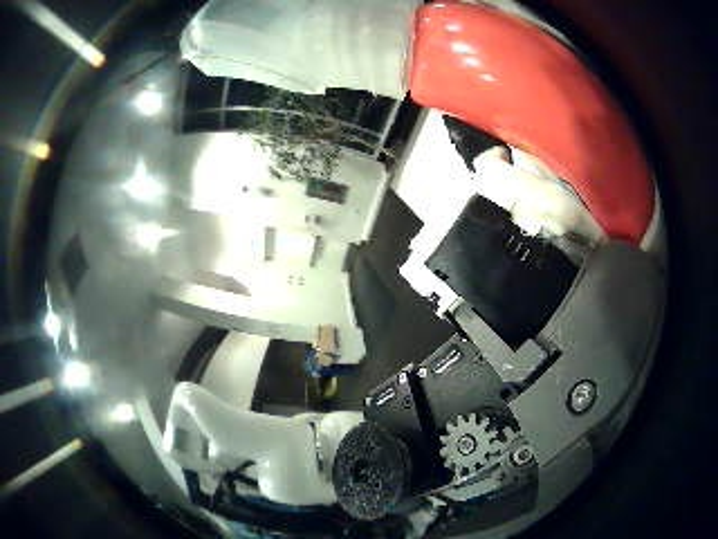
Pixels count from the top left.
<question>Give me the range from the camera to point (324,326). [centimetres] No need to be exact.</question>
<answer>That's 262 centimetres.</answer>
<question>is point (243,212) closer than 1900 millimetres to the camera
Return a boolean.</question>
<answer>False</answer>
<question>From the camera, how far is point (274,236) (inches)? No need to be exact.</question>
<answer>The depth is 134 inches.</answer>
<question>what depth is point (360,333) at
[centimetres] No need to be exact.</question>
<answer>Approximately 278 centimetres.</answer>
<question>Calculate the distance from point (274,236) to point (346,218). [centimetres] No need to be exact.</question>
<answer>About 158 centimetres, straight-line.</answer>
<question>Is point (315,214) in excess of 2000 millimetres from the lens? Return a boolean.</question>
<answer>True</answer>
